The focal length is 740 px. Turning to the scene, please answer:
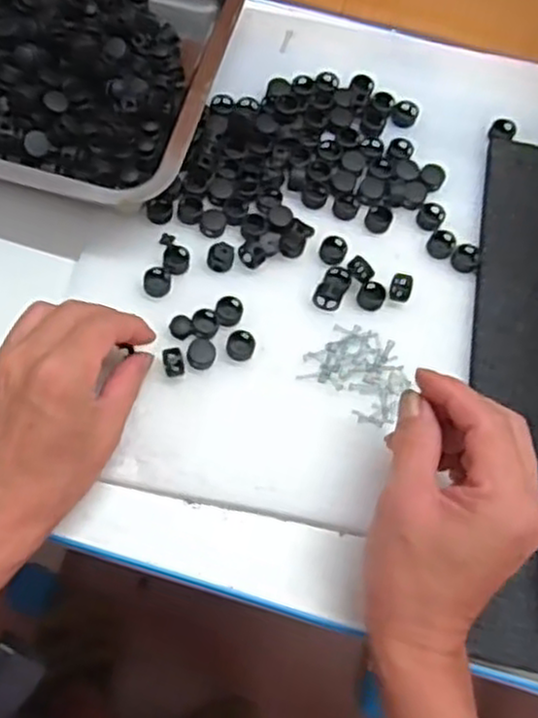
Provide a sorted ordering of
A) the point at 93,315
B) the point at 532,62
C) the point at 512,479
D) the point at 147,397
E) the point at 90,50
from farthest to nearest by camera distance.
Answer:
the point at 532,62, the point at 90,50, the point at 147,397, the point at 93,315, the point at 512,479

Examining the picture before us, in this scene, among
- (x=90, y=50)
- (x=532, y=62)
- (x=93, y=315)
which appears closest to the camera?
(x=93, y=315)

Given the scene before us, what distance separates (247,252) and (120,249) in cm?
8.0

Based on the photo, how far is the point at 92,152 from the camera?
0.478 m

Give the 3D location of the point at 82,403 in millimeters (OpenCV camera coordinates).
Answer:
(-94, 22, 359)

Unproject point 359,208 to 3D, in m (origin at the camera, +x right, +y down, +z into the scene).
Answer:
(0.057, -0.098, 0.504)

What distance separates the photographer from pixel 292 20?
0.575m

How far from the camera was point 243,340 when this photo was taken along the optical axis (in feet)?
1.471

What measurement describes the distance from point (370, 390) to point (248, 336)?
7.9 cm

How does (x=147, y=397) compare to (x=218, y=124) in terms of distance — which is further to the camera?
(x=218, y=124)

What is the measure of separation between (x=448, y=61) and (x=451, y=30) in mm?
23

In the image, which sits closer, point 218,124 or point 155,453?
point 155,453

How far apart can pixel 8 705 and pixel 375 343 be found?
289 millimetres

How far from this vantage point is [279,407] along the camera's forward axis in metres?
0.443

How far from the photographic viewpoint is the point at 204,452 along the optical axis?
1.402 ft

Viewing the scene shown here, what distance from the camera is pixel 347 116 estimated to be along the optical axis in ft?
1.748

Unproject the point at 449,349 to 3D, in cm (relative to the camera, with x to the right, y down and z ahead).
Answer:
(10.8, -0.5, 47.3)

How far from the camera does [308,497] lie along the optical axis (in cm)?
42.2

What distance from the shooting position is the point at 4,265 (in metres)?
0.461

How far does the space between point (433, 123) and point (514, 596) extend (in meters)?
0.321

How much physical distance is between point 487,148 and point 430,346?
16.3 cm

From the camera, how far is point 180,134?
18.05 inches

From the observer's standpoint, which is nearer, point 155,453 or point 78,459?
point 78,459
